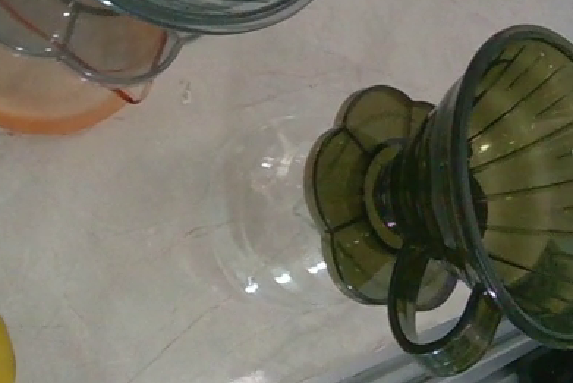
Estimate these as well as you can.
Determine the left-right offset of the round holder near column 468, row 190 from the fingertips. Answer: Right: 48 millimeters
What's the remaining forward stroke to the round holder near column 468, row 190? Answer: Around 69 millimeters
